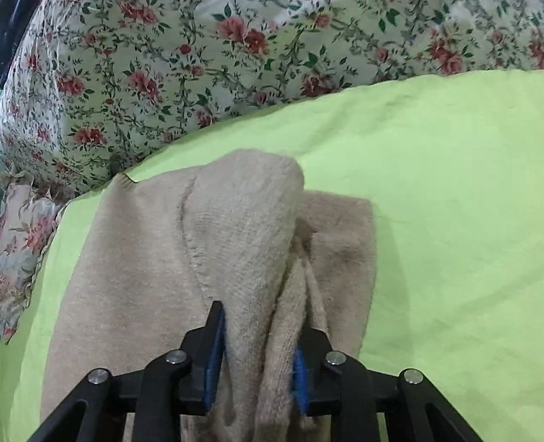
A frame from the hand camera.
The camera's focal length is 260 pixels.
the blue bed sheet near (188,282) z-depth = not in the image
